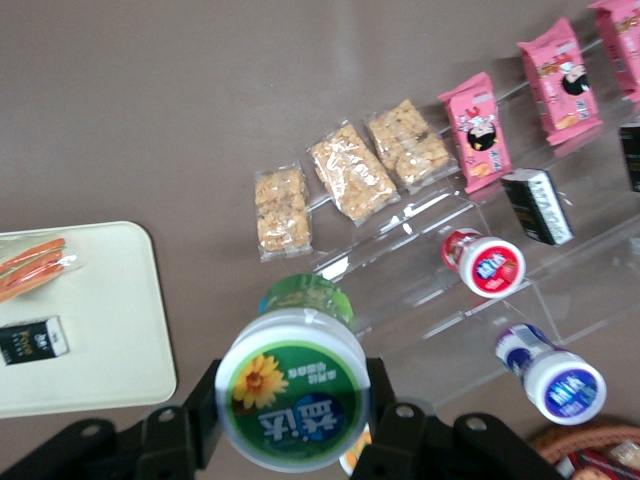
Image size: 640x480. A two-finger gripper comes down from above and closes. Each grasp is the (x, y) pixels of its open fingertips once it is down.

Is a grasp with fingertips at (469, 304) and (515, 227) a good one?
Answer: Yes

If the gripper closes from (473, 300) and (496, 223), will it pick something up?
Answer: Yes

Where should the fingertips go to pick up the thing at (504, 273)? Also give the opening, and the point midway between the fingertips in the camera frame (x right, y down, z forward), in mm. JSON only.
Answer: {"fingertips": [[461, 294], [503, 229]], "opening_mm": 76, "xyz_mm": [157, 21, 382]}

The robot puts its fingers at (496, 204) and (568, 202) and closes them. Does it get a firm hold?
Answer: Yes

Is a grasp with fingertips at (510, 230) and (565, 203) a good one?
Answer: Yes

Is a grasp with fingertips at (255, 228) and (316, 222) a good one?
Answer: Yes

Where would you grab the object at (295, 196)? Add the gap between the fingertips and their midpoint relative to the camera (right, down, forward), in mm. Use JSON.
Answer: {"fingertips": [[250, 215], [318, 208]], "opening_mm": 86, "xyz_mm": [-50, -36, 486]}

